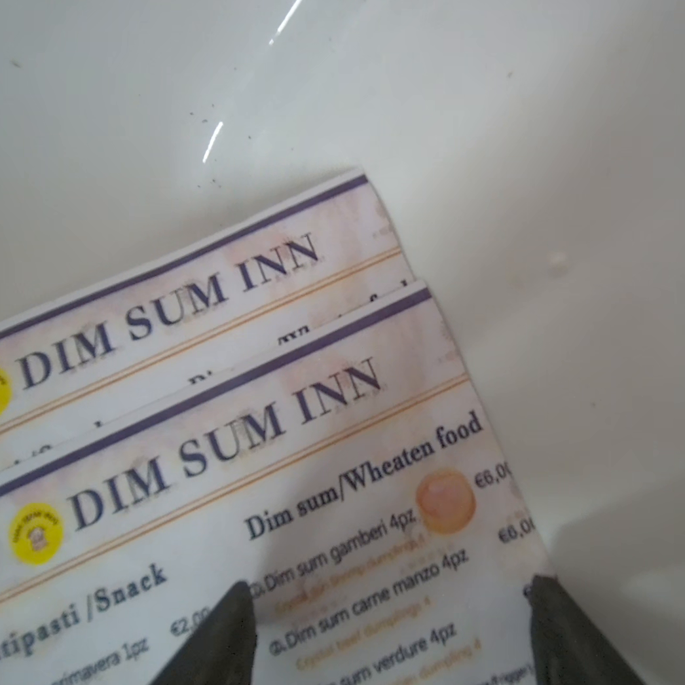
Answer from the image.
**How far forward until the jaws are level with the top DIM SUM INN menu at (315, 477)?**
16 millimetres.

**Is the closest approach of the TCP's axis to the top DIM SUM INN menu at (315, 477) within 40 millimetres? (Y/N)**
Y.

